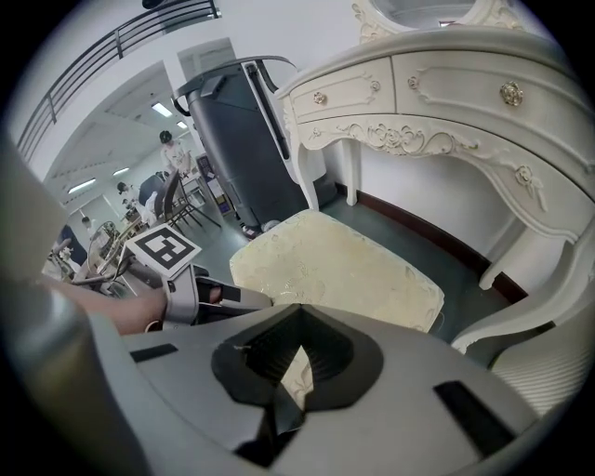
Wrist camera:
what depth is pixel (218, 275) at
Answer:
90.8 cm
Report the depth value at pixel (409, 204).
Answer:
68.5 cm
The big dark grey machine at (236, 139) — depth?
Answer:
58.8 cm
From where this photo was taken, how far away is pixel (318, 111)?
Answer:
33.0 cm
